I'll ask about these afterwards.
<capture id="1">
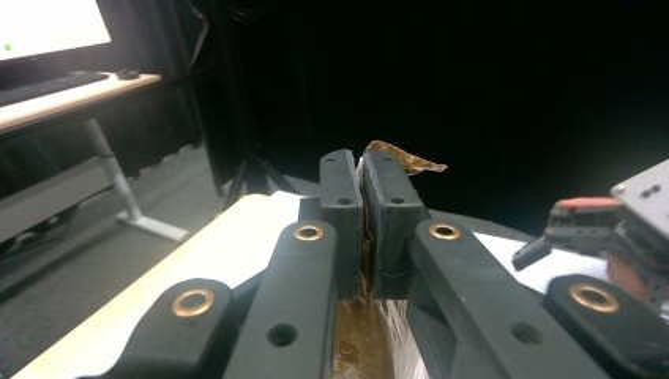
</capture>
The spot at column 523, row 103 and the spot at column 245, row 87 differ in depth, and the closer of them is the spot at column 523, row 103.
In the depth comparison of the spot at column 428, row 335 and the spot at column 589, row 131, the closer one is the spot at column 428, row 335.
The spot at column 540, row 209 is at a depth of 42 inches.
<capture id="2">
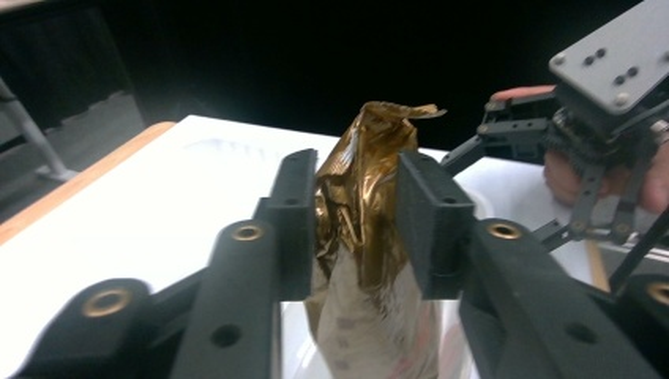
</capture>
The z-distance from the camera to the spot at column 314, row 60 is 46 inches.
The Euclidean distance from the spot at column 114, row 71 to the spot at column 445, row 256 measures 113 inches.
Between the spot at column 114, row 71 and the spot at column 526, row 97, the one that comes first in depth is the spot at column 526, row 97.
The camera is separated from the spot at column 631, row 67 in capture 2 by 8 inches.
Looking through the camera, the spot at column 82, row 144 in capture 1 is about 76 inches away.
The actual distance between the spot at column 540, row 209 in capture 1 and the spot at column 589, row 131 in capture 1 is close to 11 inches.
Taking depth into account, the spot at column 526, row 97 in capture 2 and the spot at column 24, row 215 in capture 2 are 21 inches apart.
